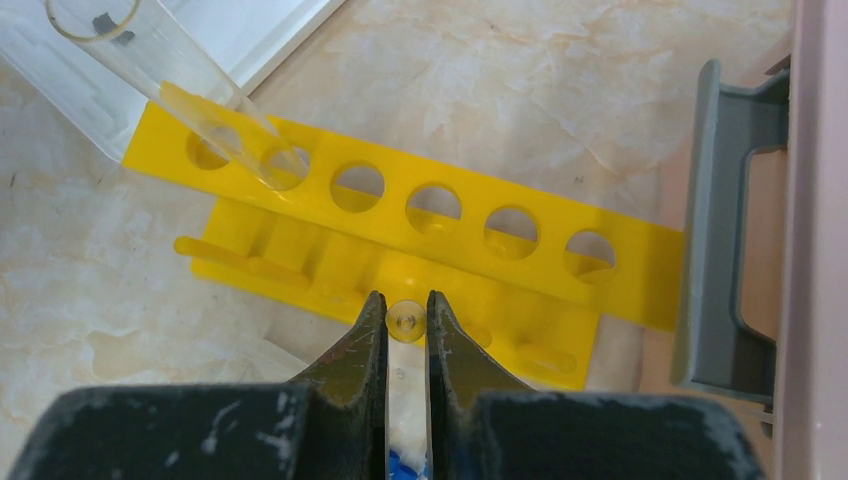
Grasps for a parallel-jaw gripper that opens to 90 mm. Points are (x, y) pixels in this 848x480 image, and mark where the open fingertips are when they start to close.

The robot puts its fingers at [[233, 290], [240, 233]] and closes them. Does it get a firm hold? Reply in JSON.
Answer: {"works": true}

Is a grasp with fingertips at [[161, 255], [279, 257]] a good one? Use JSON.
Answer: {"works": true}

